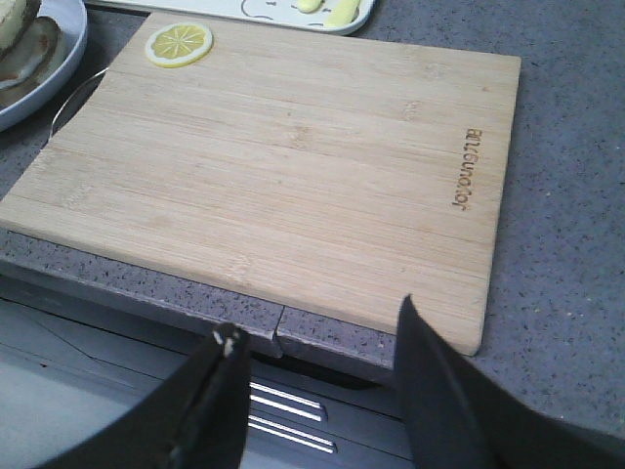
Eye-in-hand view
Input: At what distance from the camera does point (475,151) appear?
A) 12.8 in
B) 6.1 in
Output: A) 12.8 in
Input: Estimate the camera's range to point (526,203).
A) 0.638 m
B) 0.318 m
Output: B) 0.318 m
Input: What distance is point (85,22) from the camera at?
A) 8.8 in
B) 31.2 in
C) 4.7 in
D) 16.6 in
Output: D) 16.6 in
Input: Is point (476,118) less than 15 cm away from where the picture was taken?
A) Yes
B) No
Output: B) No
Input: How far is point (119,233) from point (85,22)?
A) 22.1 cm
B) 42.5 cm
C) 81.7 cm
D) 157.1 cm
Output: A) 22.1 cm
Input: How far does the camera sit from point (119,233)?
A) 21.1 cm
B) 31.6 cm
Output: B) 31.6 cm
